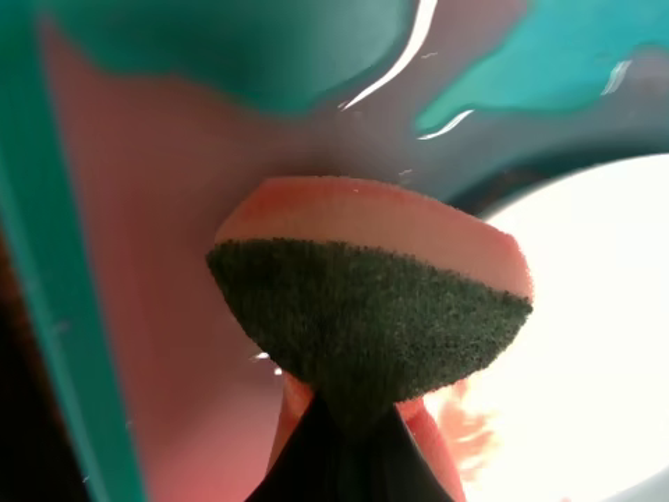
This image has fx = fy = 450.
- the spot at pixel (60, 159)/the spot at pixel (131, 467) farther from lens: The spot at pixel (131, 467)
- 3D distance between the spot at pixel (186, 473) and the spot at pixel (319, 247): 155 mm
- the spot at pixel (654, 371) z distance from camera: 181 mm
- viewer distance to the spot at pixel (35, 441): 172 mm
